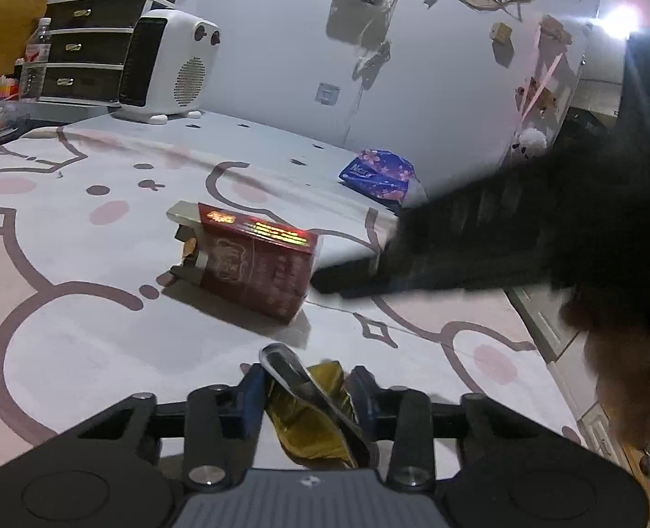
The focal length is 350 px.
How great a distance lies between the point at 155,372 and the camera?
14.4 cm

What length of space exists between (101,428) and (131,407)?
0.012 metres

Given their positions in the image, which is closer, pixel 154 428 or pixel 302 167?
pixel 154 428

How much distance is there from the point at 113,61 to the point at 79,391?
0.789 m

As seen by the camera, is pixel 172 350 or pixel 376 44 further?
pixel 376 44

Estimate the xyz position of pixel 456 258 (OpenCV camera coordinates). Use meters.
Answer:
(0.037, -0.002, 0.094)

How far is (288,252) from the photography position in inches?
7.31

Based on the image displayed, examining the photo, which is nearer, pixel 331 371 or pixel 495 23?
pixel 331 371

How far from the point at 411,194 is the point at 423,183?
460 mm

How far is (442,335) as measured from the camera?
25.7 centimetres

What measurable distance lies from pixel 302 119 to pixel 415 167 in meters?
0.333

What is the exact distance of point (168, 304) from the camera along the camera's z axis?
0.186 m

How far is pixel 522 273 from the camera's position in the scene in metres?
0.087

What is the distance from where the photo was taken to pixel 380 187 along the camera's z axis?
1.705 feet

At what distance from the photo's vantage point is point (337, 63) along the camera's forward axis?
0.796m

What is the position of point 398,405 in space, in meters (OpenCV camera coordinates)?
(0.022, 0.041, 0.095)

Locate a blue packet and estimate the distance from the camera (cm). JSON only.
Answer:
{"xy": [378, 176], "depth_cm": 52.4}

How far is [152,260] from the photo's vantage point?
21.6cm
